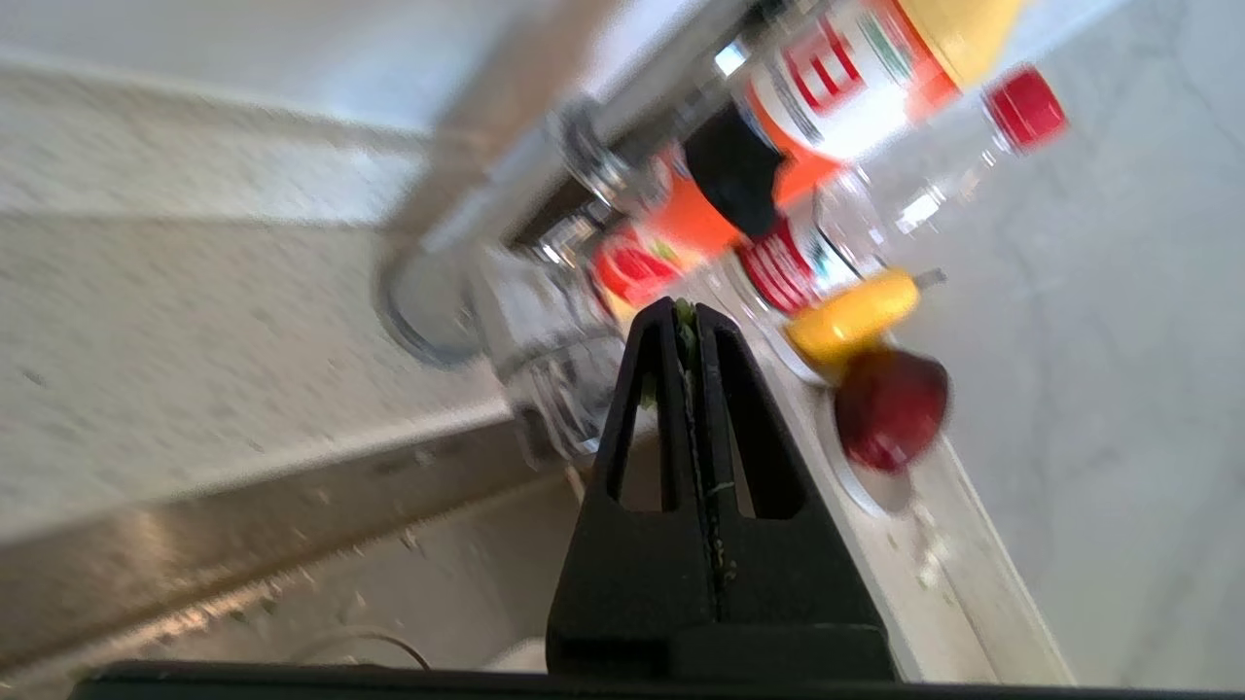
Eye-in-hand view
* **farther from viewpoint the red label at (775, 265) vs the red apple at (892, 395):** The red apple
* **breadth of the red apple at (892, 395):** 0.073 meters
